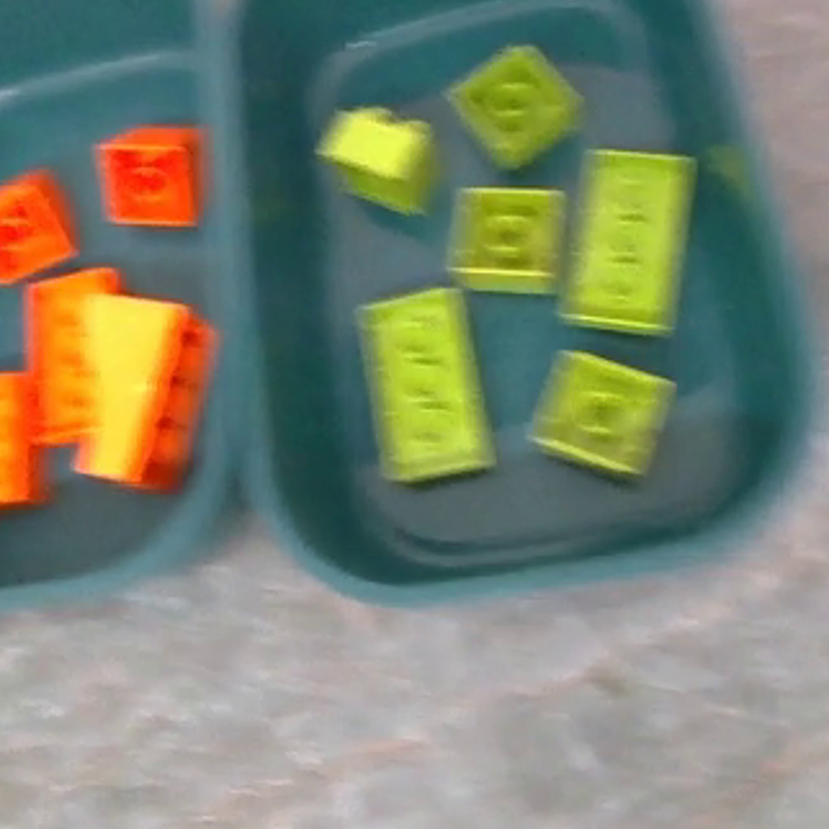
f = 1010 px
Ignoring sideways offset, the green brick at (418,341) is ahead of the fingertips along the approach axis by 24.3 cm.
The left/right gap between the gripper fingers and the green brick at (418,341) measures 0.1 cm left.
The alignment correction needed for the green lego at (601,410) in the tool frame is 5.8 cm right and 10.1 cm down.
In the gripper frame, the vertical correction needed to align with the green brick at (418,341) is 9.5 cm down.
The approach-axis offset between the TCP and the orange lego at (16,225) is 30.2 cm.
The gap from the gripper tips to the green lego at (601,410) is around 23.8 cm.
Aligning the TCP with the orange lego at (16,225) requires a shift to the left.
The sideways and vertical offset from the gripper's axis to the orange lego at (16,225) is 16.0 cm left and 7.5 cm down.
